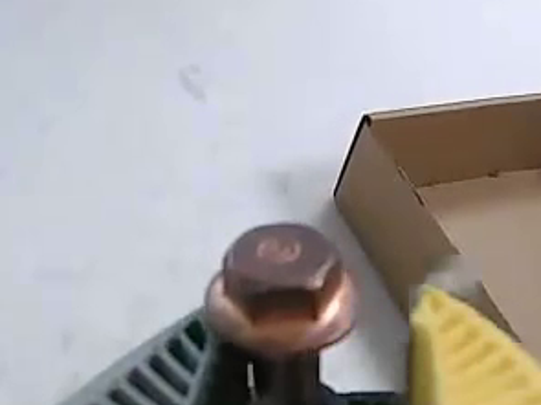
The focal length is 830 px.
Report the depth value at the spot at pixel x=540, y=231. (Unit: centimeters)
44.5 cm.
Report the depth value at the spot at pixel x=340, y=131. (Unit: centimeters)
45.5 cm.
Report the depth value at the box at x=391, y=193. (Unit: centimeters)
36.7 cm.
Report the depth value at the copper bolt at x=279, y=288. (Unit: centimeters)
11.1 cm.
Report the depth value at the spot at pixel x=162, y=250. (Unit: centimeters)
37.1 cm.
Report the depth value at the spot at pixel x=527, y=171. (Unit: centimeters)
47.7 cm.
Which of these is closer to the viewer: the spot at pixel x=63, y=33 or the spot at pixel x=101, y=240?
The spot at pixel x=101, y=240.
